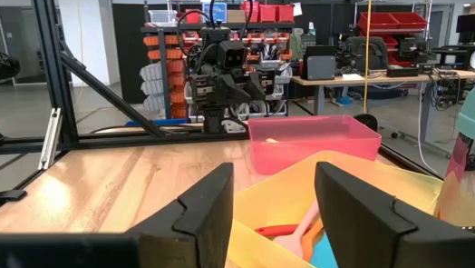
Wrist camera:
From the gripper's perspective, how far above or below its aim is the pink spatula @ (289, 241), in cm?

20.6 down

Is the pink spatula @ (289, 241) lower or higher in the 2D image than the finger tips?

Lower.

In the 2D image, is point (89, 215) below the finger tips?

Yes.

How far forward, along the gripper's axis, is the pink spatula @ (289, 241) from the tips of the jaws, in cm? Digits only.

19.1

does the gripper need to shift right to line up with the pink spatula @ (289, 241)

Yes.

